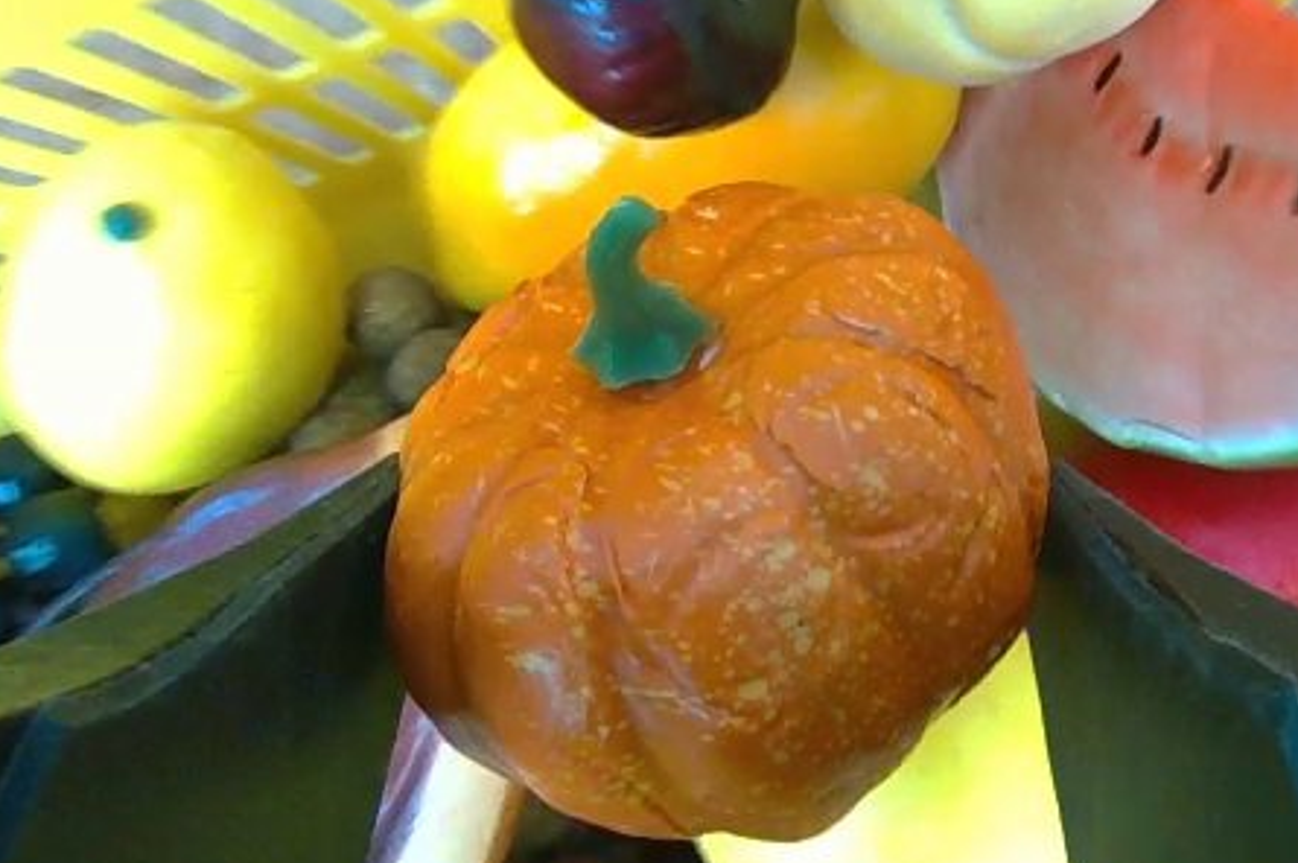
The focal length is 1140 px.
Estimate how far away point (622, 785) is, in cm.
10.5
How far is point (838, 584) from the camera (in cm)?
10.3
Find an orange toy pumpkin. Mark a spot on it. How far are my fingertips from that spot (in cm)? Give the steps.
Where the fingertips would meet: pixel (726, 488), depth ≈ 14.9 cm
Orange toy pumpkin: pixel (721, 505), depth ≈ 10.2 cm
Ahead = object depth - fingertip depth = 10.2 - 14.9 = -4.7 cm
Right of the fingertips ≈ 0.2 cm
Down from the fingertips ≈ -0.5 cm
Total distance = √(ahead² + right² + down²) = √((-4.7)² + 0.2² + (-0.5)²) = 4.7 cm
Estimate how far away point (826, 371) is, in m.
0.109
